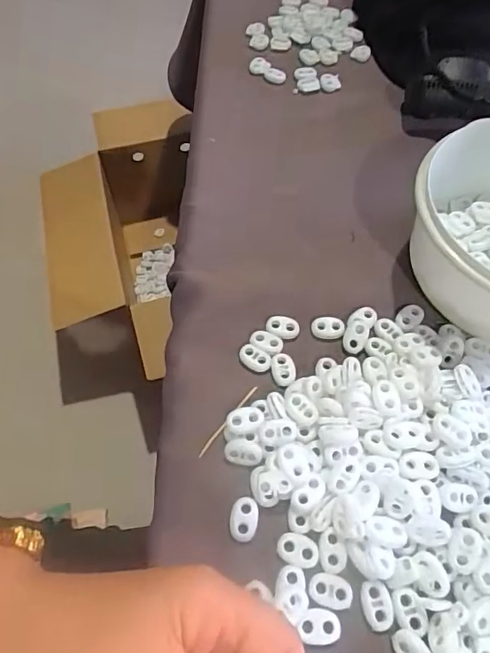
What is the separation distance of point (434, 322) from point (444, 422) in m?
0.077

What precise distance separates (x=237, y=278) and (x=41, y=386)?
3.135ft

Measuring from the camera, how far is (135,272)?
972 millimetres

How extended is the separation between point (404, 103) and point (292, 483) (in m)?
0.354

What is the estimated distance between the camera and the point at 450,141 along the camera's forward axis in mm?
338

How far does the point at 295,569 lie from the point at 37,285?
1014 millimetres

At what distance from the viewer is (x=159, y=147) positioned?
2.961ft

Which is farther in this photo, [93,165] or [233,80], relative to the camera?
[93,165]

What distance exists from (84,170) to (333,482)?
70.2 cm

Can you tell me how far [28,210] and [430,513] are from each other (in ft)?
3.239

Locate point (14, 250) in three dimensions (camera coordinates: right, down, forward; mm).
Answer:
(-493, -164, 1091)

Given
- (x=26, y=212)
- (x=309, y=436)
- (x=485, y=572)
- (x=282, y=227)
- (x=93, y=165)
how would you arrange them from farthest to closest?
(x=26, y=212) → (x=93, y=165) → (x=282, y=227) → (x=309, y=436) → (x=485, y=572)

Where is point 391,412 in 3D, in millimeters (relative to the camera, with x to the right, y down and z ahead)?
(86, 50, 299)

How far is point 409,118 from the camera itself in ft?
1.456

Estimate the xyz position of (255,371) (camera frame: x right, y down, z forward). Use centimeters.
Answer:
(0.7, 2.9, 33.4)

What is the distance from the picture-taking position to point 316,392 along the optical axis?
31.5cm

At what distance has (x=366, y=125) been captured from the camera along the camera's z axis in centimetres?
44.0

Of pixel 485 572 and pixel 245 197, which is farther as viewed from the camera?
pixel 245 197

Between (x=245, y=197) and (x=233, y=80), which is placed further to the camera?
(x=233, y=80)

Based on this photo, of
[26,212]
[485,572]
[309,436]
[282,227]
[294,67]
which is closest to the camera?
[485,572]

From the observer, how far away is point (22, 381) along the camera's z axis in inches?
47.22

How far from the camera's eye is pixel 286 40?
1.648 ft

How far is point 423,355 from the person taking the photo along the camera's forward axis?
0.319 metres
